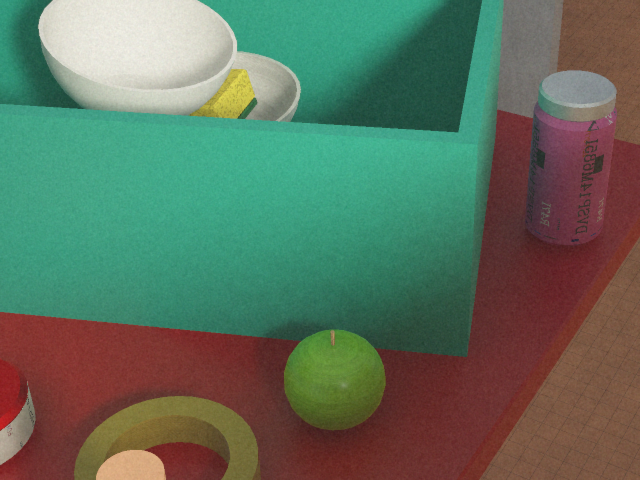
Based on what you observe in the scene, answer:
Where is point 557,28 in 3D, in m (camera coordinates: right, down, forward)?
(0.399, -0.356, 1.899)

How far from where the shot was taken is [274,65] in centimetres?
95.0

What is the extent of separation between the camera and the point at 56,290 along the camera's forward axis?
2.670ft

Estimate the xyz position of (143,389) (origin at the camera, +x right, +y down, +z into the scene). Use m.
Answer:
(-0.119, 0.101, 0.763)

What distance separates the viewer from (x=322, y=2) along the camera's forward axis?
3.140ft

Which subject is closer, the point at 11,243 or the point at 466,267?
the point at 466,267

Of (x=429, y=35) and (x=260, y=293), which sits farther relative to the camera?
(x=429, y=35)

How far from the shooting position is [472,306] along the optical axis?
800 millimetres

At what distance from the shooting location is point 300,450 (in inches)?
28.04

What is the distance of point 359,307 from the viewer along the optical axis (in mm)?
769

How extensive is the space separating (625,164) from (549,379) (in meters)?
0.796

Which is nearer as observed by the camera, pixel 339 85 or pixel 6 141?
pixel 6 141

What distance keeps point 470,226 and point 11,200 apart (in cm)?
31.2

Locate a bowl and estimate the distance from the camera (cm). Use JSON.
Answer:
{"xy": [137, 53], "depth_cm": 89.3}

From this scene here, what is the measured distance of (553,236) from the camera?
866mm

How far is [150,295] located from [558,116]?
0.318m

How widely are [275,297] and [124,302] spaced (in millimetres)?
113

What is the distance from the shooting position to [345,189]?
2.346ft
